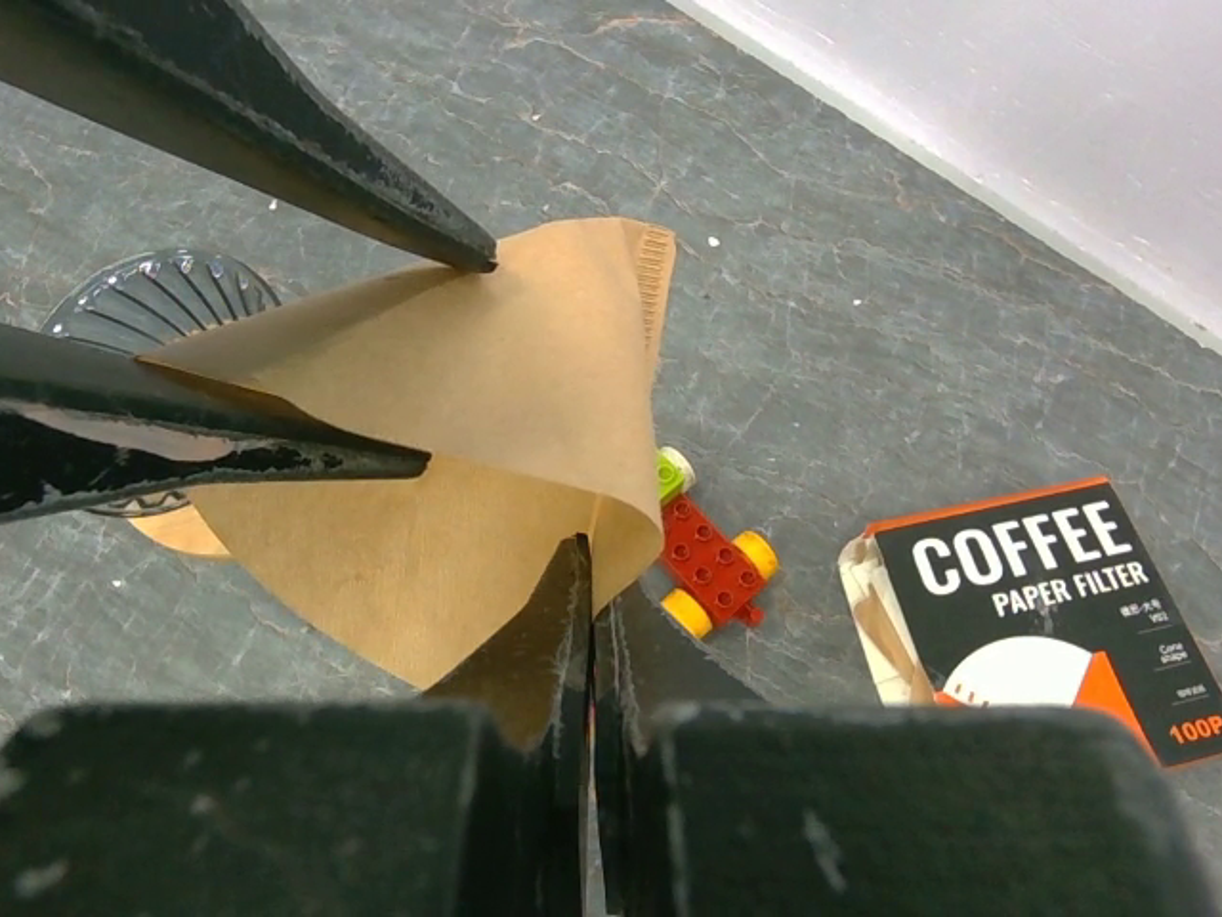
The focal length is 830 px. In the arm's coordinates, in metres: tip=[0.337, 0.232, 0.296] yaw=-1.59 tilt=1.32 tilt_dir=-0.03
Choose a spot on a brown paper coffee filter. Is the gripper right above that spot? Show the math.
Brown paper coffee filter: pixel (480, 367)
Spot straight below the gripper: (594, 553)
Gap right in the image ≈ -0.016 m
Gap up in the image ≈ 0.015 m
Image right, in the arm's axes = (cos(yaw), sin(yaw)) = (cos(-1.59), sin(-1.59)) = (-0.019, -1.000)
Image up, in the arm's axes = (-sin(yaw), cos(yaw)) = (1.000, -0.019)
Move = gap right × image right + gap up × image up = -0.016 × (-0.019, -1.000) + 0.015 × (1.000, -0.019) = (0.015, 0.016) m
Goal = tip + move = (0.337, 0.232) + (0.015, 0.016) = (0.352, 0.248) m
Distance to move = √(0.015² + 0.016²) = 0.022 m
Lined up (within 0.02 m)? 0.022 ≥ 0.02, so no
